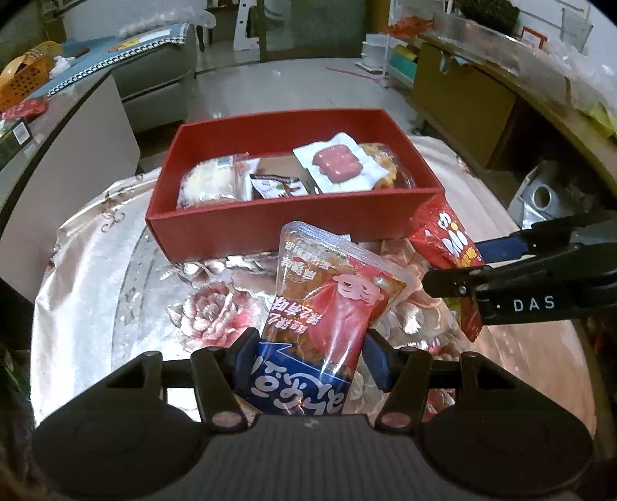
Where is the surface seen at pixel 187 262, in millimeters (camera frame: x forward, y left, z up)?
(276, 126, 6)

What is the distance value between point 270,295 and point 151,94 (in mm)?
759

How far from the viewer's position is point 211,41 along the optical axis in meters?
1.93

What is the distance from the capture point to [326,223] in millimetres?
263

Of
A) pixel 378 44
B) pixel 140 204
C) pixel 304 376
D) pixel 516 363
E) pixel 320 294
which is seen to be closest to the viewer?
pixel 304 376

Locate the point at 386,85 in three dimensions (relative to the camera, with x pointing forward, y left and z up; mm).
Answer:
(1164, -372, 896)

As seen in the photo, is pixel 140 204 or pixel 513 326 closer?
pixel 513 326

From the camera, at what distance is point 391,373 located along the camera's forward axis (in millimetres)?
100

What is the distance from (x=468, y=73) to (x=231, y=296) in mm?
757

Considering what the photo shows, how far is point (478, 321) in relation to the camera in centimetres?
15.9

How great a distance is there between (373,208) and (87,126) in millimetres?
535

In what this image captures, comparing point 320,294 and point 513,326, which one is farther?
point 513,326

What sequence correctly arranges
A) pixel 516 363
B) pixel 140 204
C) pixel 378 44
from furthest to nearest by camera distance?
pixel 378 44 > pixel 140 204 > pixel 516 363

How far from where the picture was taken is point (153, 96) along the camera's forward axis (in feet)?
2.05

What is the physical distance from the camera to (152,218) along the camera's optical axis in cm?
22.0

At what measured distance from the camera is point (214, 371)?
0.08m

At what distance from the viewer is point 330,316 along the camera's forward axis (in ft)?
0.47

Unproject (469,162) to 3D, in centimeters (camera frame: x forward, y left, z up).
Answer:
(66.0, -43.5, 28.8)

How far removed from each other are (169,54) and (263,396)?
0.85m

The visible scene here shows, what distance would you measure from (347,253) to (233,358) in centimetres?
9.2

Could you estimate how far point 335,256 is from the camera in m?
0.17

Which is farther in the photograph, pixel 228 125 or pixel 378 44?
pixel 378 44

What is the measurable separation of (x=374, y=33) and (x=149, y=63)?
4.753 feet
